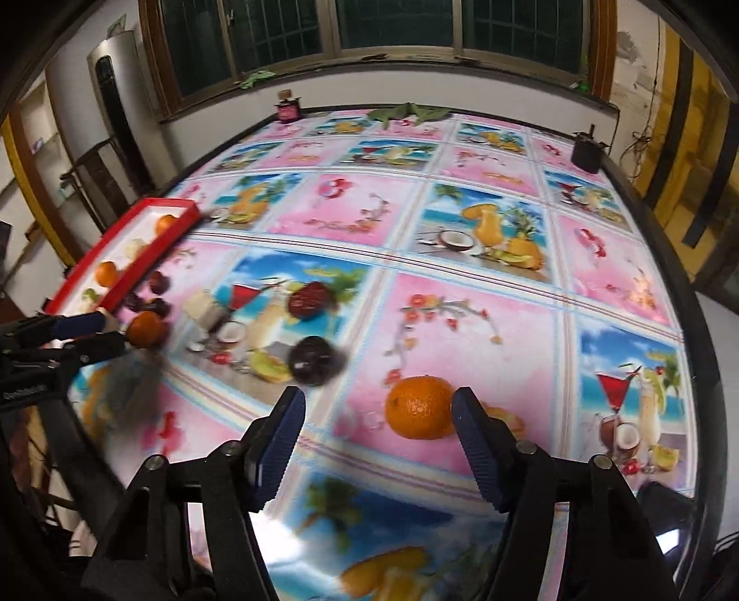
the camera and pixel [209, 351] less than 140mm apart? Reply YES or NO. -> NO
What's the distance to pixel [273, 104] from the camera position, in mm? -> 1151mm
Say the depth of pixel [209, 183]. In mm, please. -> 380mm
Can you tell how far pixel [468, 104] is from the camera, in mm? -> 958mm
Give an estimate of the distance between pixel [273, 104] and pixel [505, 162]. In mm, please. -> 1451mm
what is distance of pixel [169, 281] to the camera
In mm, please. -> 238mm
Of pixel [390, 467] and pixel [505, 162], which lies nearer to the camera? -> pixel [390, 467]
